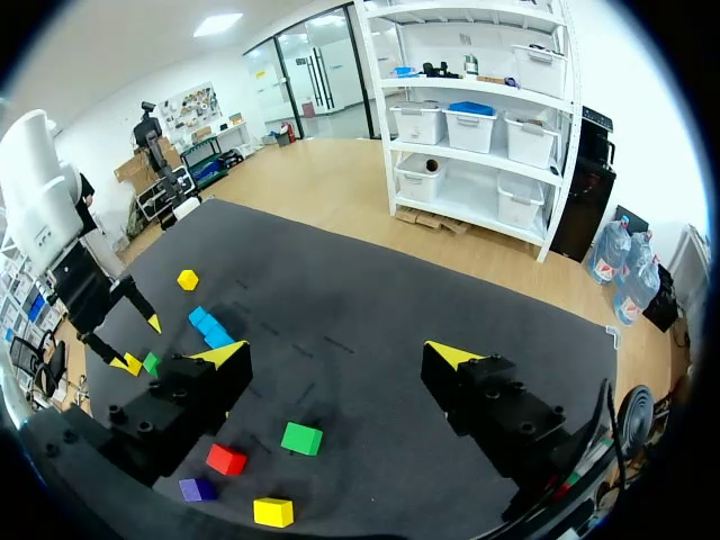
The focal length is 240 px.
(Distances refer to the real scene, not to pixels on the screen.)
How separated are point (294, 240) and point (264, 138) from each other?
4276 millimetres

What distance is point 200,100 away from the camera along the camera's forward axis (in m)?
2.688

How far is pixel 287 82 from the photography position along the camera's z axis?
3023 millimetres

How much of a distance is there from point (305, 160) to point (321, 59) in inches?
68.27

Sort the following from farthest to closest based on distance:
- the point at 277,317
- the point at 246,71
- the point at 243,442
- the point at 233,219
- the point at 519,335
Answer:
the point at 246,71 > the point at 233,219 > the point at 277,317 > the point at 519,335 > the point at 243,442

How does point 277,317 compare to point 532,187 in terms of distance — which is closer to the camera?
point 277,317

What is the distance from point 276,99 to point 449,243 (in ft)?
12.748

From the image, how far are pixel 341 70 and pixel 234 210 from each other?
3281 mm

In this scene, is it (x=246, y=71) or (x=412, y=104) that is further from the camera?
(x=246, y=71)

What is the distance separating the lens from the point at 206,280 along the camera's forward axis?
42.9cm

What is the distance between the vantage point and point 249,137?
365.2 cm

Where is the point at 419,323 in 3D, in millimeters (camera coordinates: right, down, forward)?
(93, 78, 284)

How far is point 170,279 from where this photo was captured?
459 millimetres

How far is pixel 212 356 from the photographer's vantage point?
0.082 metres

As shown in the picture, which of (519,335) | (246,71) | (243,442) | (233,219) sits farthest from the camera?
(246,71)

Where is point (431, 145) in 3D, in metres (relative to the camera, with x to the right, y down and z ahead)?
(0.479, -0.648, 1.147)

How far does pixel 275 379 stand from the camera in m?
0.263

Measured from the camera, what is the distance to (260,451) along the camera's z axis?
193 millimetres

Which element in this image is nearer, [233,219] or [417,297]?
[417,297]

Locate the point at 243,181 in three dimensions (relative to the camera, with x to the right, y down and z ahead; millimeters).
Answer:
(-1368, -1086, 2877)

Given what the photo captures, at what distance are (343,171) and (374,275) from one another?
7.543 feet

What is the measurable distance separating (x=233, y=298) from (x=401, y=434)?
0.334 meters

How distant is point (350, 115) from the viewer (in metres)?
3.086
